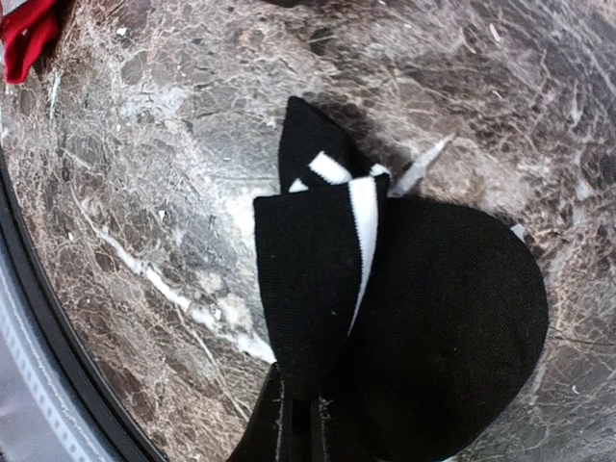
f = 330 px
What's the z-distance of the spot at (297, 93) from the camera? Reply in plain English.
The depth is 9.3 cm.
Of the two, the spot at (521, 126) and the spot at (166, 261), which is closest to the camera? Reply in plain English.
Closer: the spot at (521, 126)
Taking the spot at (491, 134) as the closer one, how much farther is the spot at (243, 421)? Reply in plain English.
By about 3.4 cm.
